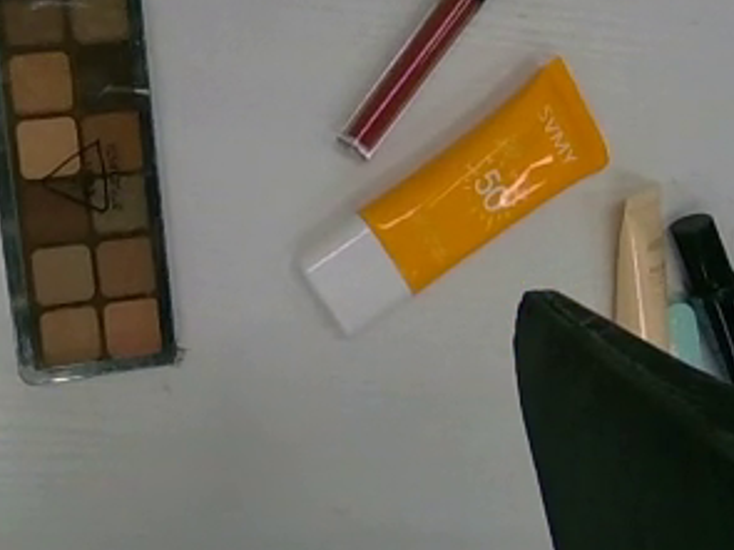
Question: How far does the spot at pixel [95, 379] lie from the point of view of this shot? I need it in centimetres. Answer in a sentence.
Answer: Relative to the camera, the spot at pixel [95, 379] sits at a depth of 32.5 centimetres.

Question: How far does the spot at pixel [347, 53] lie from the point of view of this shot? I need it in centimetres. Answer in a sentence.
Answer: Relative to the camera, the spot at pixel [347, 53] sits at a depth of 32.7 centimetres.

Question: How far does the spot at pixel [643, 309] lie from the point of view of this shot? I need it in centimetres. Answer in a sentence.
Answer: Relative to the camera, the spot at pixel [643, 309] sits at a depth of 36.9 centimetres.

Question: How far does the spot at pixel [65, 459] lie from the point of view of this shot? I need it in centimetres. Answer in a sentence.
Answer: Relative to the camera, the spot at pixel [65, 459] sits at a depth of 32.7 centimetres.

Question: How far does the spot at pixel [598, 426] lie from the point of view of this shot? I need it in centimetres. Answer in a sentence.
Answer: Relative to the camera, the spot at pixel [598, 426] sits at a depth of 11.9 centimetres.

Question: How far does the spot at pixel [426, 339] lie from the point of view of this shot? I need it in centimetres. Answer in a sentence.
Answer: Relative to the camera, the spot at pixel [426, 339] sits at a depth of 35.9 centimetres.

